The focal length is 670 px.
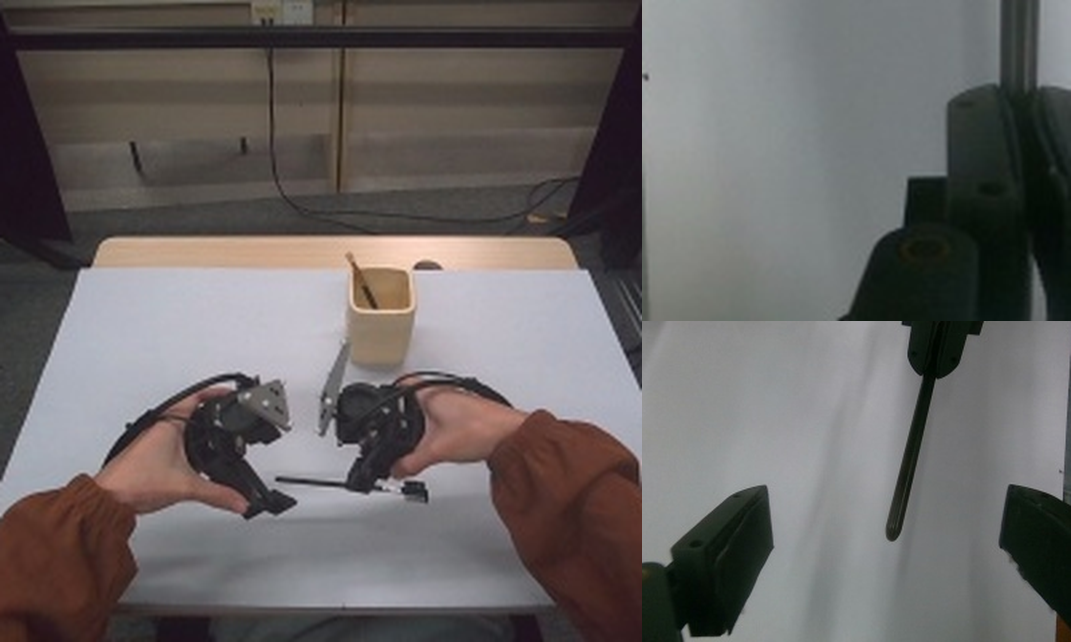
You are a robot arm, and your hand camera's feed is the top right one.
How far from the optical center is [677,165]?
0.187 m

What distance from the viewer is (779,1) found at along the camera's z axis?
6.80 inches

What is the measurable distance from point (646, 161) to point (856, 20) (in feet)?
0.227

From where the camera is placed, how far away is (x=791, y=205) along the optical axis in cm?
17.9

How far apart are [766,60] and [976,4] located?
5.6cm

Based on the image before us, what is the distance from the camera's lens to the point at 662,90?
18.6cm

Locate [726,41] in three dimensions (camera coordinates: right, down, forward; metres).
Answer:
(-0.033, -0.031, 0.179)

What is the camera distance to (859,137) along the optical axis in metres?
0.171

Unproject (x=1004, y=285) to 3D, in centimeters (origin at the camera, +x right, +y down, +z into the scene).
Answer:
(1.7, 1.4, 7.6)

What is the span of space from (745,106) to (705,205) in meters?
0.029

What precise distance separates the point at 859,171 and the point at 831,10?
41 mm

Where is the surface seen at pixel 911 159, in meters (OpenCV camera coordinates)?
(0.014, -0.001, 0.167)

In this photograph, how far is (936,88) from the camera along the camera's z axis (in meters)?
0.163

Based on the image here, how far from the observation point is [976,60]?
0.521 ft

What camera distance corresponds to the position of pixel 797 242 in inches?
7.09

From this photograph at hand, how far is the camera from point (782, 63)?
0.175 m

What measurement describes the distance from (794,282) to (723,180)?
0.107 feet
